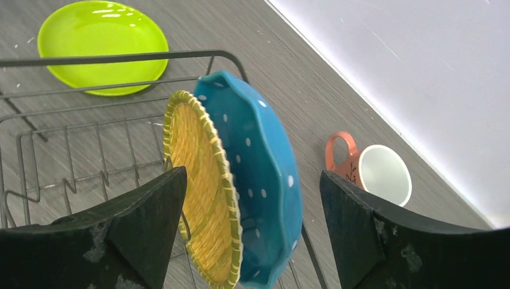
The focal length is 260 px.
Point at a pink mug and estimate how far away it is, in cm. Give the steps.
Location: (374, 168)
Edge pixels: (326, 145), (411, 185)
Span in the image = √((411 - 326)² + (185 - 145)²) = 94 px
Real span ≈ 12.0 cm
Distance from the camera = focal length × real span / span in the image = 260 × 12.0 / 94 = 33.2 cm
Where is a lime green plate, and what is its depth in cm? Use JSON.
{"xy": [92, 28], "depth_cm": 35.4}
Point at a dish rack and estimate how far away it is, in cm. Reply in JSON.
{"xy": [70, 165], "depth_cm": 28.9}
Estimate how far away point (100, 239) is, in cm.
6.9
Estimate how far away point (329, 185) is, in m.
0.131
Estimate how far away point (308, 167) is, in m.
0.406
